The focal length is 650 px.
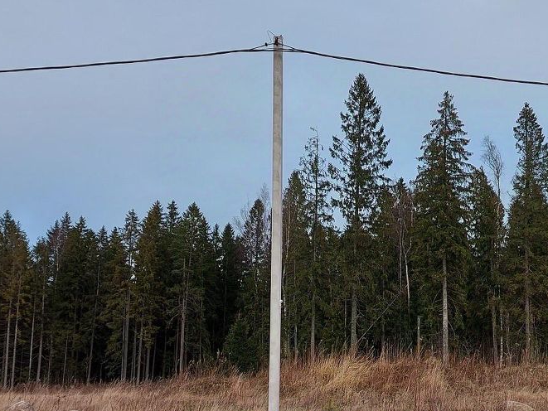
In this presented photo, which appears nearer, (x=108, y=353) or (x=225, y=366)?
(x=225, y=366)

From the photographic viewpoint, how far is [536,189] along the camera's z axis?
4044 centimetres

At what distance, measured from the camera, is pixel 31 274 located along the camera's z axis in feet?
209

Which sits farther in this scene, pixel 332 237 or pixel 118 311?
pixel 118 311

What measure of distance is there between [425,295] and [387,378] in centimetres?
2298

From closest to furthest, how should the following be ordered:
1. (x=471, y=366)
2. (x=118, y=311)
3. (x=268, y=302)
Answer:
(x=471, y=366), (x=268, y=302), (x=118, y=311)

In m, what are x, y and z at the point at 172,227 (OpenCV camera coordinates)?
(-9.73, 2.33, 66.59)

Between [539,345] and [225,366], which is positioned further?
[539,345]

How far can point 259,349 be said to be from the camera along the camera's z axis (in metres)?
45.5

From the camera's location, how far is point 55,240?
74276mm

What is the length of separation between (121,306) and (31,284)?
393 inches

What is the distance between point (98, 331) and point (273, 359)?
194 ft

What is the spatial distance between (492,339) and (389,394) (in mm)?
27528

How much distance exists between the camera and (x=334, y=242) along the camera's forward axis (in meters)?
44.1

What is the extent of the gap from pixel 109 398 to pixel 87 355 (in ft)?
168

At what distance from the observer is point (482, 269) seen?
4376cm

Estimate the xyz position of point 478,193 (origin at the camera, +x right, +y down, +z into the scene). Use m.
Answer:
(14.00, -0.87, 43.52)

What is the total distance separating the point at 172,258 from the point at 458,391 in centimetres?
4816

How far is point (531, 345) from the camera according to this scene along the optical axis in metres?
35.3

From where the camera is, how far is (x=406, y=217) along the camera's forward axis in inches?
1827

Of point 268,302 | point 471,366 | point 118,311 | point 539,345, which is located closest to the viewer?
point 471,366

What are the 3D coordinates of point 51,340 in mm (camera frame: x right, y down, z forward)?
(-20621, 12849, 64115)

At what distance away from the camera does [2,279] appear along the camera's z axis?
63.7 meters
